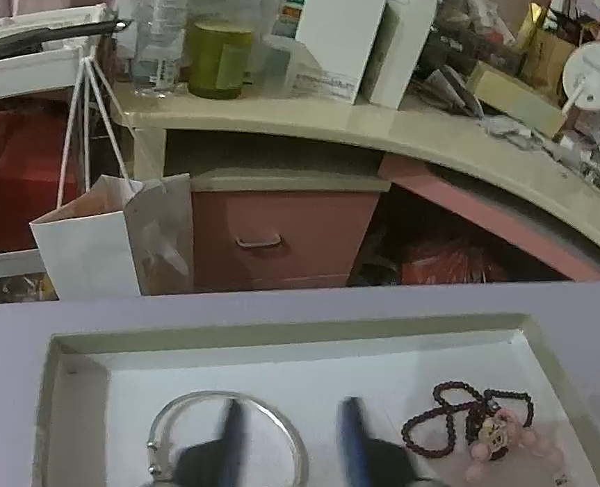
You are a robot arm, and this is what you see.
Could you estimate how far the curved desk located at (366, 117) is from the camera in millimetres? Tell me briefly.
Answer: That's 595 mm.
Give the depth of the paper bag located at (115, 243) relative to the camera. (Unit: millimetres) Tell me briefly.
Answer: About 429 mm from the camera.
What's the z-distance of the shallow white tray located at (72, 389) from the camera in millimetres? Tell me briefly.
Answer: 175 mm, roughly.
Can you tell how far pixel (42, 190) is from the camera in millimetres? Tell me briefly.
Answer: It's about 433 mm away.
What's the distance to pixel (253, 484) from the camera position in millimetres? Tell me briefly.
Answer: About 167 mm.
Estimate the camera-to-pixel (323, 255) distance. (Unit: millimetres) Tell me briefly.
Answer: 719 mm from the camera.
